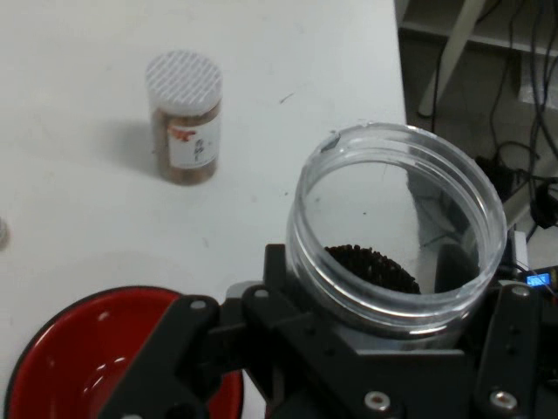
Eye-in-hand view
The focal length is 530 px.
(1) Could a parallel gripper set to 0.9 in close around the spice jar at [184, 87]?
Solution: No.
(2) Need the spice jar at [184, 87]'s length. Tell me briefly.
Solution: Around 5.0 in, longest side.
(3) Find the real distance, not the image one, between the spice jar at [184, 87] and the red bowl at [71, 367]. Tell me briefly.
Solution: It comes to 9.3 in.
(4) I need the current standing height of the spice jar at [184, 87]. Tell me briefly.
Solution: I'd say 4.6 in.
